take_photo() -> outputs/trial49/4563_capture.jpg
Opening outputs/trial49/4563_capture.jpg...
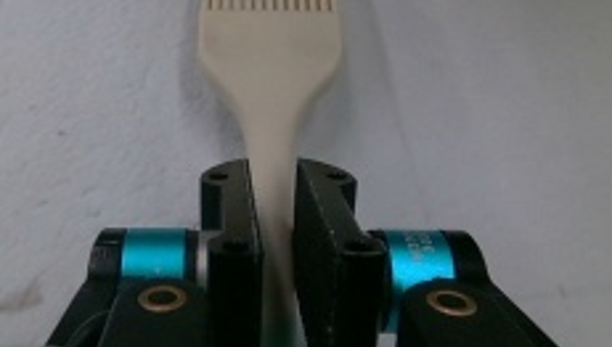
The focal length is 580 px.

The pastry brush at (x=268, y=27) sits 129 mm from the camera.
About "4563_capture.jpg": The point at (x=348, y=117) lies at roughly 141 mm from the camera.
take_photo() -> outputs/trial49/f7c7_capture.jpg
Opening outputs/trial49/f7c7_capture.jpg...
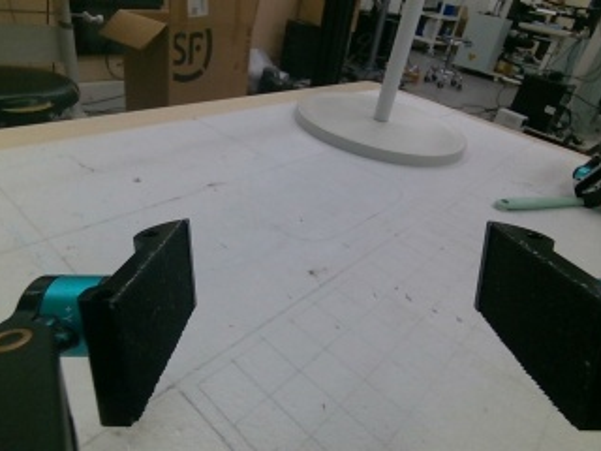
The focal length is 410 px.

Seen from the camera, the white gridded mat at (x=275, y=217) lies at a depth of 296 mm.
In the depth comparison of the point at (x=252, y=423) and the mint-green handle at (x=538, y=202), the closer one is the point at (x=252, y=423).
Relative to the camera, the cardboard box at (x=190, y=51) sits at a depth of 1704 mm.
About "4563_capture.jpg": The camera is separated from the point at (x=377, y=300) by 75 mm.
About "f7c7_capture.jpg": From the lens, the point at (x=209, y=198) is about 302 mm away.
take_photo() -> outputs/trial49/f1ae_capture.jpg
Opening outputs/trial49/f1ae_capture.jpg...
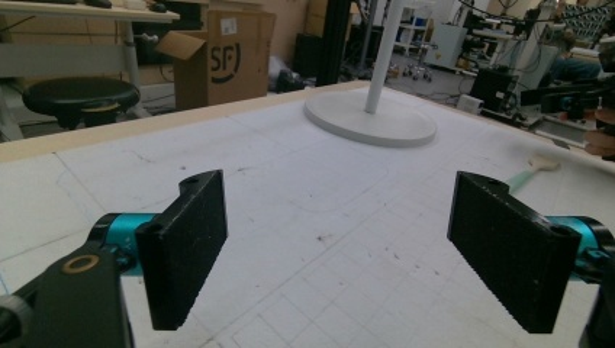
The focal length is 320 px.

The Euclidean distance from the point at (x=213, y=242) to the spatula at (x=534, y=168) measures 482 mm.
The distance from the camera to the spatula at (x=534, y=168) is 432 mm.
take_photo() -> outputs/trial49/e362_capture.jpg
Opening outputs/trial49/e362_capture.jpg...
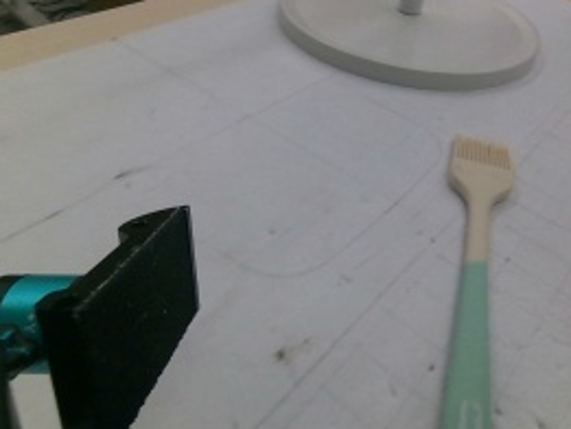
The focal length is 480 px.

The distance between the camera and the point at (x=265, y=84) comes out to 303 mm.
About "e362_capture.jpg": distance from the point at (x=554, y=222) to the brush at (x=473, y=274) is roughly 65 mm
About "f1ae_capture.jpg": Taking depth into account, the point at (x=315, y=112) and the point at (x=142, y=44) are 2367 mm apart.
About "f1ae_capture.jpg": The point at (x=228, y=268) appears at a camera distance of 205 mm.
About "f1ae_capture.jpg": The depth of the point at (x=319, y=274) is 212 mm.
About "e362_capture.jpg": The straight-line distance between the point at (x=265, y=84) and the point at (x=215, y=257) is 146 mm.
